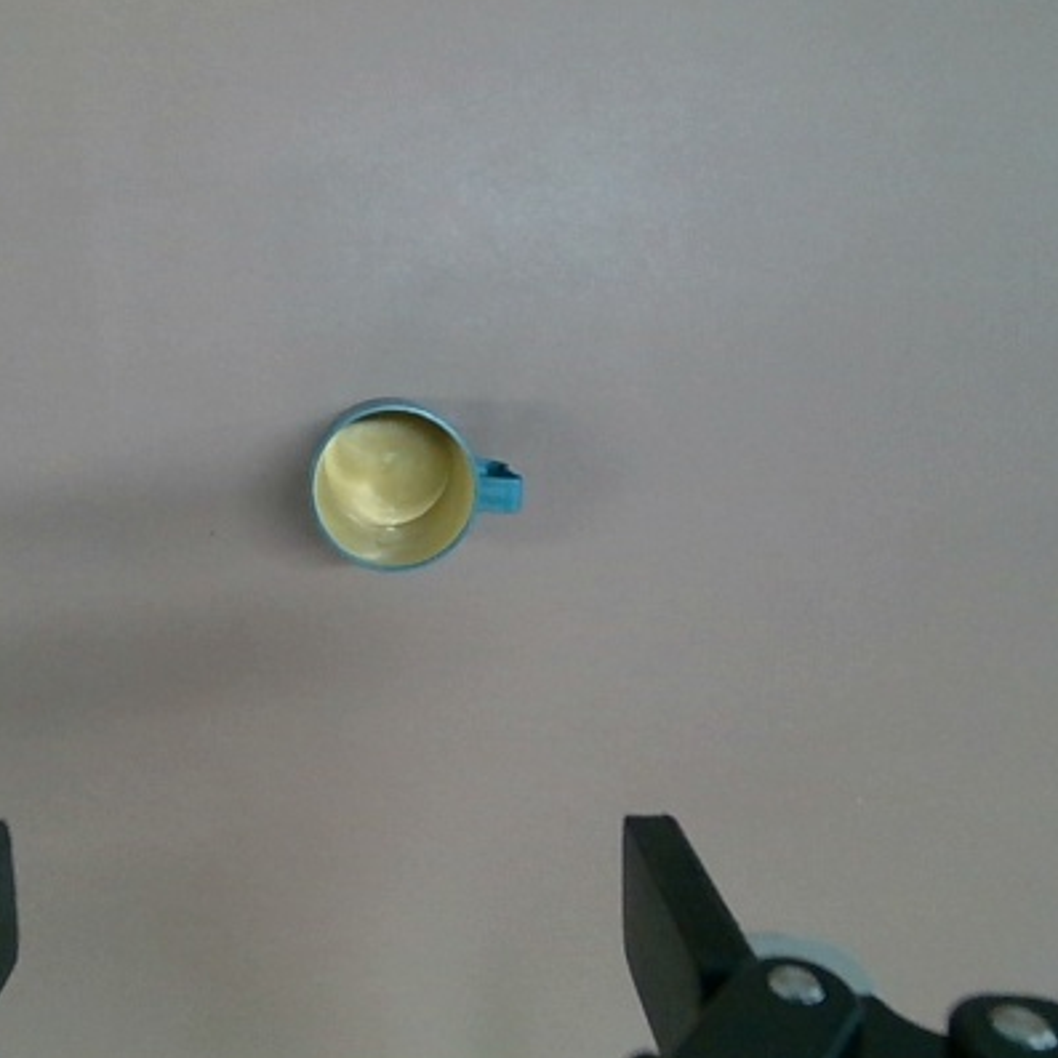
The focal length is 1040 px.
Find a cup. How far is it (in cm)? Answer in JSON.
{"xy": [401, 486], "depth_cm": 59.5}
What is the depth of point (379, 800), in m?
0.622
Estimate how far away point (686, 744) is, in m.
0.624
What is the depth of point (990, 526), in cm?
61.2
